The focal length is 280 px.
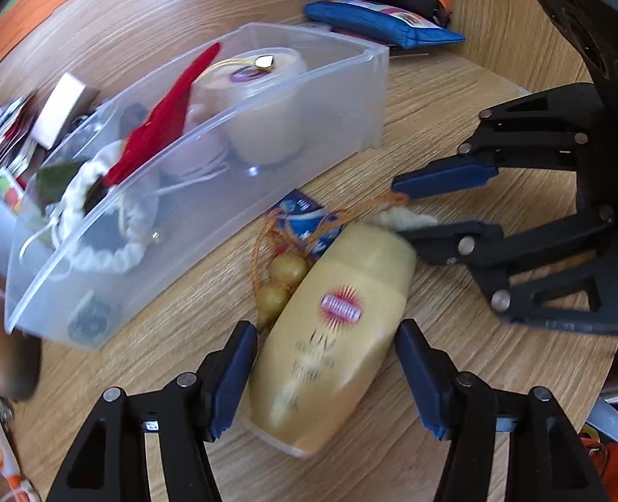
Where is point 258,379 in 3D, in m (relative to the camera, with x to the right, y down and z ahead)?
(-0.020, 0.050, 0.097)

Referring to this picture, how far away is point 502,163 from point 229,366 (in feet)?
0.484

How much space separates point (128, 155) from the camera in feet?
0.277

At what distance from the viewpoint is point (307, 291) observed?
113 millimetres

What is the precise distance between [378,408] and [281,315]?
0.199 feet

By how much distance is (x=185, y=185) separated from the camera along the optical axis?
0.112m

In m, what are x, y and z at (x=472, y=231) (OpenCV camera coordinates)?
(0.065, -0.008, 0.096)

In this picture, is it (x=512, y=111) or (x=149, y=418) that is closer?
(x=149, y=418)

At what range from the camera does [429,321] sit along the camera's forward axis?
121mm

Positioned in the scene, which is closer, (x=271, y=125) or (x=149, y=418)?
(x=149, y=418)

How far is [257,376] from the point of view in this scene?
3.89 inches

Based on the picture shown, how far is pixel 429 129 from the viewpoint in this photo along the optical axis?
190 millimetres

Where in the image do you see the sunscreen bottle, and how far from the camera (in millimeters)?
(332, 347), 96 millimeters

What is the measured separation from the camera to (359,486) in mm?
87

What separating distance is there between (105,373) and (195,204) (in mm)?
125

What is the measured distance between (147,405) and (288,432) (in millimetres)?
51

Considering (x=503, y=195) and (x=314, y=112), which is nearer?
(x=314, y=112)

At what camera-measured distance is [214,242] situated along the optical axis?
6.11 inches
